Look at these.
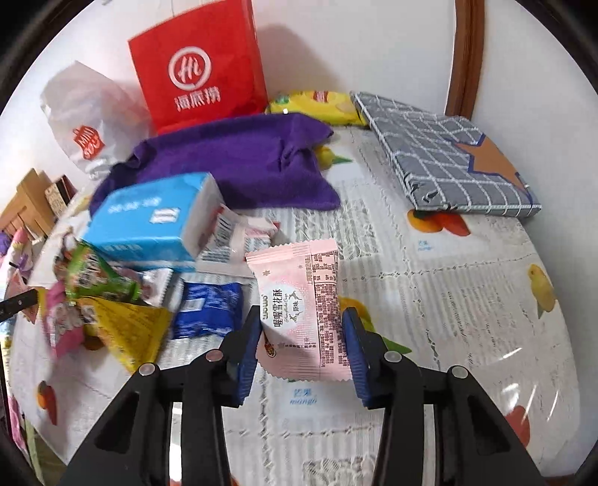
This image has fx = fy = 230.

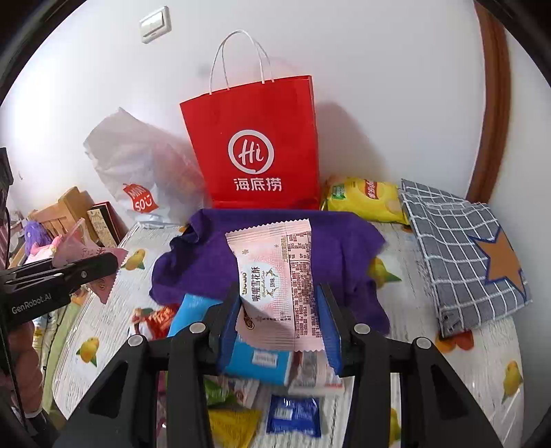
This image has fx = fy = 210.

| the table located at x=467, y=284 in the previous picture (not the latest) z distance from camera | 17.3 centimeters |
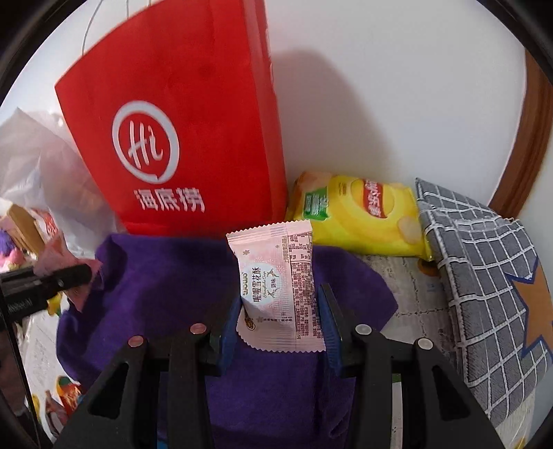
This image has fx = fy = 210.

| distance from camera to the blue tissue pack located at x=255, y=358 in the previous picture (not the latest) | 19.2 centimeters |
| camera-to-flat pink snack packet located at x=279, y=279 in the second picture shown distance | 11.1 centimeters |
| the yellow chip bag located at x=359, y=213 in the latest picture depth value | 22.7 centimeters |
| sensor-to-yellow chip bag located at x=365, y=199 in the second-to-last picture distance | 39.4 centimeters |
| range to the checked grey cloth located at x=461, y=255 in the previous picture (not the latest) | 28.0 centimeters |
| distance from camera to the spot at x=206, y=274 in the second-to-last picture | 35.3 centimeters |
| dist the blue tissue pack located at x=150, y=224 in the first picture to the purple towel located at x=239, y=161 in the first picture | 18.4 centimeters |
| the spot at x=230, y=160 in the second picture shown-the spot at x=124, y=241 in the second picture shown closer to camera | the spot at x=230, y=160 in the second picture shown |
